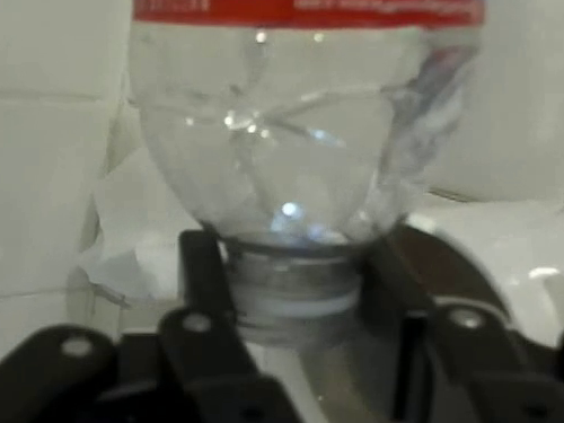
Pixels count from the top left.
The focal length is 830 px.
[request] If I'm looking through this camera, how far away is the point at (18,306) (inches)? Format: JSON
[reply] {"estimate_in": 16.5}
[request] farther from camera: the point at (389,300) or the point at (523,240)? Format: JSON
[reply] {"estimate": "point at (523,240)"}
[request] The point at (248,335) to the point at (18,306), how far (inches)? Format: JSON
[reply] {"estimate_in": 11.5}
[request] I want to know how far the point at (162,208) is from the camera. [inches] Format: JSON
[reply] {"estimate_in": 15.1}
[request] How far off is the point at (162,208) from the point at (142,191) (inches)? Format: JSON
[reply] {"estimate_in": 0.7}
[request] Need depth of the point at (142,191) from the camera. [inches] Format: JSON
[reply] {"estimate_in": 15.6}
[request] How far away from the viewer does the point at (415,144) sit (inches)? Format: JSON
[reply] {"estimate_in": 5.9}
[request] How far from the camera would you say the point at (248,335) is (inches)? Format: JSON
[reply] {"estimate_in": 6.3}
